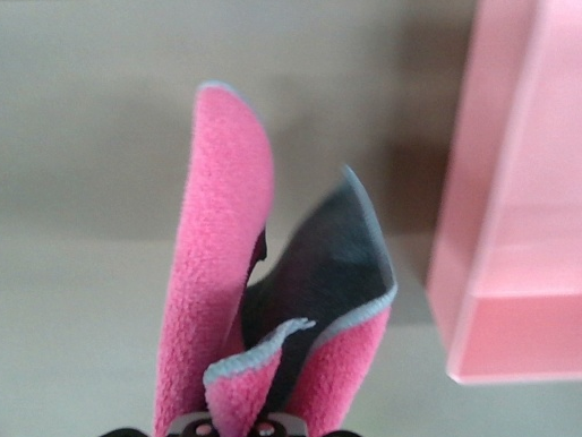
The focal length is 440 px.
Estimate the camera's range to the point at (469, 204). 335 millimetres.
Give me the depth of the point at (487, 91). 303 millimetres.
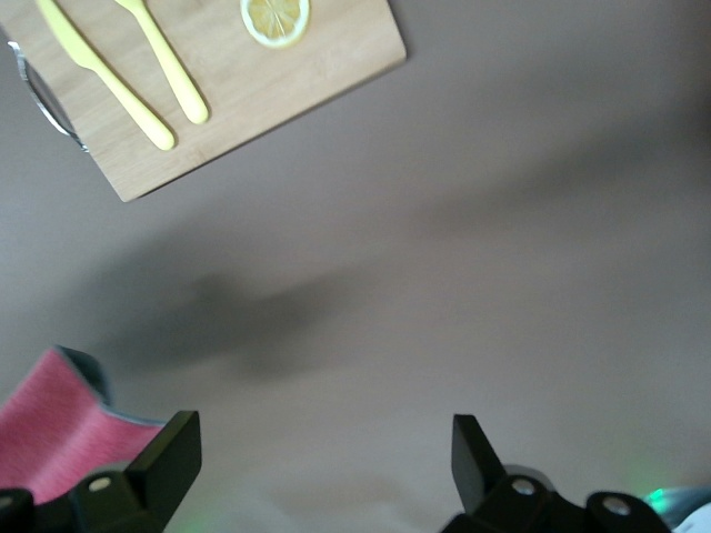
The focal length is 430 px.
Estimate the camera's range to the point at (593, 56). 356 millimetres.
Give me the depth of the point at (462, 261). 452 millimetres.
